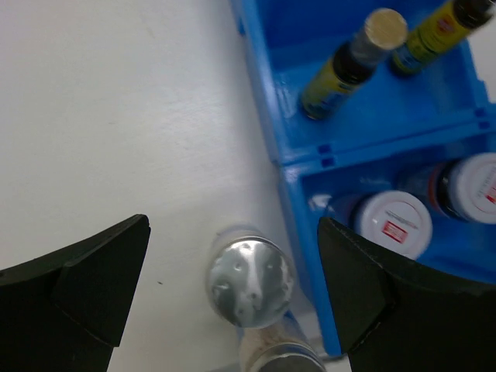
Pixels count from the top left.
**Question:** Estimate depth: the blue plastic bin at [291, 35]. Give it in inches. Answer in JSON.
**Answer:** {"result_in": 12.5}

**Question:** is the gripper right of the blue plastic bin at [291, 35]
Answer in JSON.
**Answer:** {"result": false}

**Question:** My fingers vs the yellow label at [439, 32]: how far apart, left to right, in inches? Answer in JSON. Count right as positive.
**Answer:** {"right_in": 7.3}

